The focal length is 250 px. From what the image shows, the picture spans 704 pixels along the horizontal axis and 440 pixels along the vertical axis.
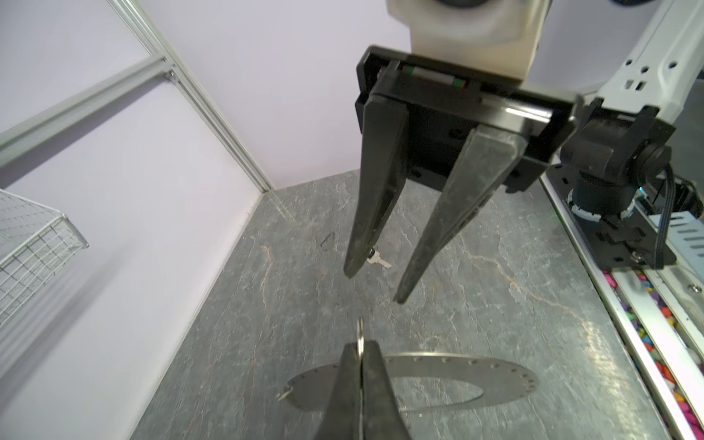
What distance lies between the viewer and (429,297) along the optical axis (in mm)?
380

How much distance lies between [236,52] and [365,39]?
31.0 cm

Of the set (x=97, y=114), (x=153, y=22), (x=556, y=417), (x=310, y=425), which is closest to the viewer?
(x=556, y=417)

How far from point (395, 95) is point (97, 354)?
24.97 inches

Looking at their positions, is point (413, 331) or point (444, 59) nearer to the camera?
point (444, 59)

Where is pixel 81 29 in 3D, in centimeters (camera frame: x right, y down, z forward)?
(-52.4, -33.5, 47.1)

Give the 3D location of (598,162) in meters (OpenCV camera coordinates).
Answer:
(0.284, -0.060, 0.288)

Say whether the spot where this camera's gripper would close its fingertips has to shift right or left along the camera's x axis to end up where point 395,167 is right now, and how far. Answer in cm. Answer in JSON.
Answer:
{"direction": "right", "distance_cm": 1.9}

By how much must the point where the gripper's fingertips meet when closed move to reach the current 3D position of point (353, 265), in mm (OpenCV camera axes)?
(-1, -25, 42)

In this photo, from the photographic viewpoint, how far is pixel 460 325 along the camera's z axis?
338 mm

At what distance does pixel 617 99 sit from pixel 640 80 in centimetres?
2.1

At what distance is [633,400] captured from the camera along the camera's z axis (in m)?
0.24

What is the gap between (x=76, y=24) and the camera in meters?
0.47

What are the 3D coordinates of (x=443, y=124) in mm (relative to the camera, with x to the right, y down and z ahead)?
(38, -38, 108)

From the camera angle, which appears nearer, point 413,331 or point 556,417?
point 556,417

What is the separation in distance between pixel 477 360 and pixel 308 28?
2.069ft

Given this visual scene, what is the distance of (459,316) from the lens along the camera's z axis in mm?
346

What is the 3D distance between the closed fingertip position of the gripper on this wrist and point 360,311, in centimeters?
32.9

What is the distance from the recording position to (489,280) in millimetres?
362

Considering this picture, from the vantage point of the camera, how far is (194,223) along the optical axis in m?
0.63

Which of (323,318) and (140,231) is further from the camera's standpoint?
(140,231)

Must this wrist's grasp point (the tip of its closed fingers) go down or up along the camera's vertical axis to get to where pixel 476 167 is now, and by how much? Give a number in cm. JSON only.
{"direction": "up", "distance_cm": 6.9}

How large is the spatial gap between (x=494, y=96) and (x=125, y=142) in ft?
2.26

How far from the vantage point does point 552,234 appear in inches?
14.58

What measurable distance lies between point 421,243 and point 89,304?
611 mm

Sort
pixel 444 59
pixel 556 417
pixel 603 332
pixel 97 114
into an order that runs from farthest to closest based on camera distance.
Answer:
pixel 97 114
pixel 603 332
pixel 556 417
pixel 444 59

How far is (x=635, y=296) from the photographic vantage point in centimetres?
28.9
